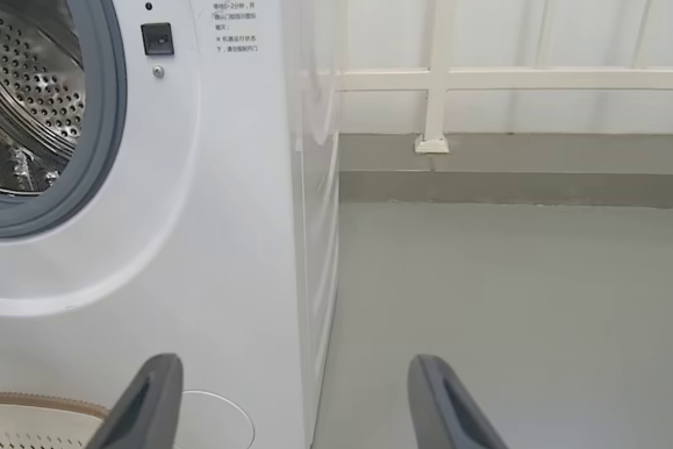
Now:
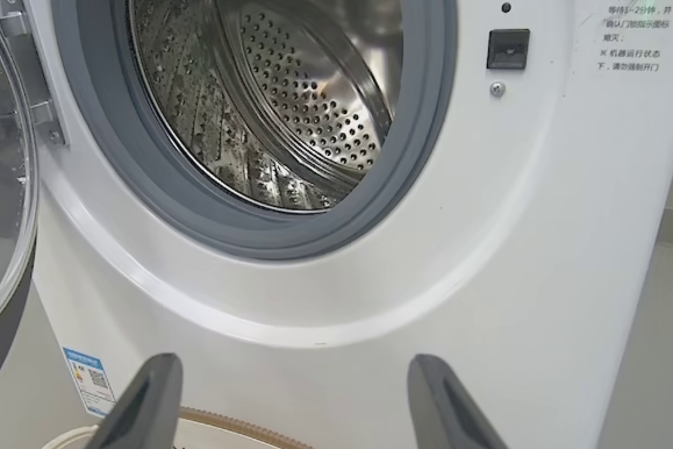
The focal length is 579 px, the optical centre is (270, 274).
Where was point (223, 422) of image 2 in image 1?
[2, 398]
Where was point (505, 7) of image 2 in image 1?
[147, 6]
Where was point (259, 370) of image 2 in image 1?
[21, 343]
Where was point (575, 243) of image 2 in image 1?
[237, 188]
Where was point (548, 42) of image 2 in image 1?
[184, 32]
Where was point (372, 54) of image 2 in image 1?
hidden
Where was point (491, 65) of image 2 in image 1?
[148, 52]
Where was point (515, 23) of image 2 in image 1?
[158, 18]
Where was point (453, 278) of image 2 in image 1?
[162, 230]
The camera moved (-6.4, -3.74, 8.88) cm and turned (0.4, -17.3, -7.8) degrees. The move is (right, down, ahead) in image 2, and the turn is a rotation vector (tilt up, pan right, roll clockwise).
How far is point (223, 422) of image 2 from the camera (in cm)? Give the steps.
In image 1: (2, 398)
Lens distortion: small
Without the rotation = (2, 398) rotated by (-0.4, 17.3, 7.8) degrees = (180, 368)
Shift in y = 368 - 422 = -54 px
Pixels from centre = 368 - 274 = 94 px
Depth = (focal length * move down - pixels from centre * move ahead) / shift = (579 * (-3.74) - 94 * 8.88) / (-54) = (-2165.46 - 834.72) / (-54) = -3000.18 / (-54) = 55.6 cm
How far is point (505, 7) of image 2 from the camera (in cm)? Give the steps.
In image 1: (147, 6)
Lens distortion: small
Without the rotation = (147, 6) rotated by (-0.4, 17.3, 7.8) degrees = (360, 11)
Shift in x = 360 - 505 = -145 px
Pixels from centre = 360 - 270 = 90 px
Depth = (focal length * move right - pixels from centre * move ahead) / shift = (579 * (-6.4) - 90 * 8.88) / (-145) = (-3705.6 - 799.2) / (-145) = -4504.8 / (-145) = 31.1 cm
